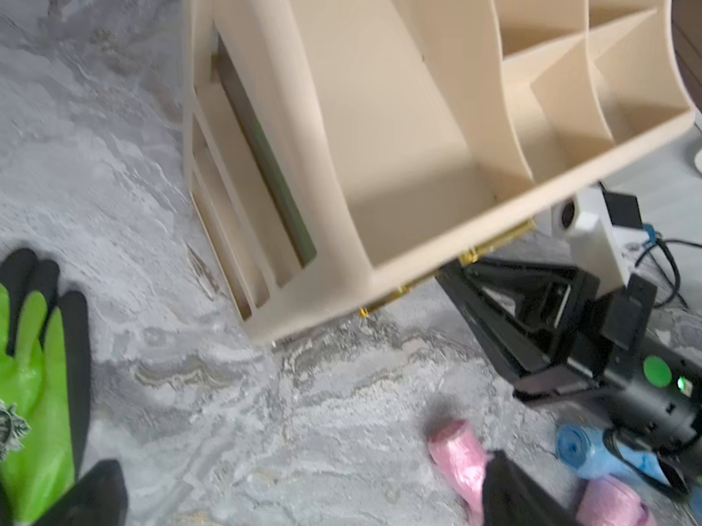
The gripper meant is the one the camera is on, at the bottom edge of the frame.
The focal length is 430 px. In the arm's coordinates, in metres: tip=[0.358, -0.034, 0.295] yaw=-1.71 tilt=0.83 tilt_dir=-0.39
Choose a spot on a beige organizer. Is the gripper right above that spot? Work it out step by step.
Beige organizer: pixel (431, 59)
Where the gripper would land: (215, 421)
Offset right in the picture ≈ 0.069 m
Offset up in the picture ≈ 0.153 m
Picture right, in the arm's axes = (cos(yaw), sin(yaw)) = (cos(-1.71), sin(-1.71)) = (-0.139, -0.990)
Picture up, in the arm's axes = (-sin(yaw), cos(yaw)) = (0.990, -0.139)
Move = offset right · picture right + offset up · picture up = 0.069 · (-0.139, -0.990) + 0.153 · (0.990, -0.139) = (0.142, -0.090) m
New position = tip + move = (0.358, -0.034) + (0.142, -0.090) = (0.500, -0.124) m
Distance to move = √(0.142² + (-0.090)²) = 0.168 m
Lined up (within 0.02 m)? 0.168 ≥ 0.02, so no
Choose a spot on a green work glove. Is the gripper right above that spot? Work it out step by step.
Green work glove: pixel (21, 337)
Where the gripper would land: (215, 421)
Offset right in the picture ≈ -0.143 m
Offset up in the picture ≈ 0.056 m
Picture right, in the arm's axes = (cos(yaw), sin(yaw)) = (cos(-1.71), sin(-1.71)) = (-0.139, -0.990)
Picture up, in the arm's axes = (-sin(yaw), cos(yaw)) = (0.990, -0.139)
Move = offset right · picture right + offset up · picture up = -0.143 · (-0.139, -0.990) + 0.056 · (0.990, -0.139) = (0.075, 0.134) m
New position = tip + move = (0.358, -0.034) + (0.075, 0.134) = (0.433, 0.100) m
Distance to move = √(0.075² + 0.134²) = 0.154 m
Lined up (within 0.02 m)? 0.154 ≥ 0.02, so no
